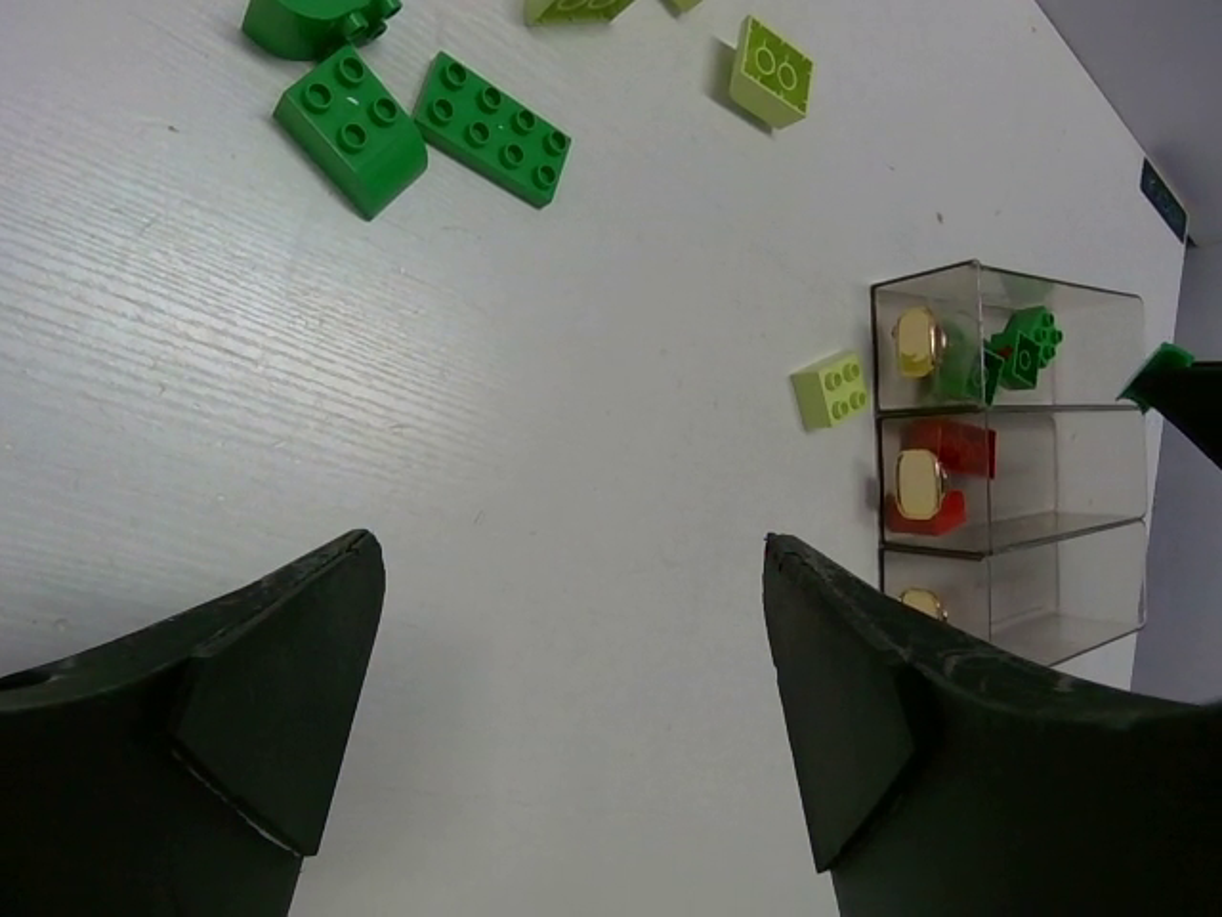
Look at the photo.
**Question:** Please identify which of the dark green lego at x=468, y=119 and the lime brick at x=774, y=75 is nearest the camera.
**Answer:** the dark green lego

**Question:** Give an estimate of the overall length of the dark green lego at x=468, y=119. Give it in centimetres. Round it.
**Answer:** ~6 cm

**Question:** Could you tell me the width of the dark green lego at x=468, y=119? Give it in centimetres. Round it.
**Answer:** ~3 cm

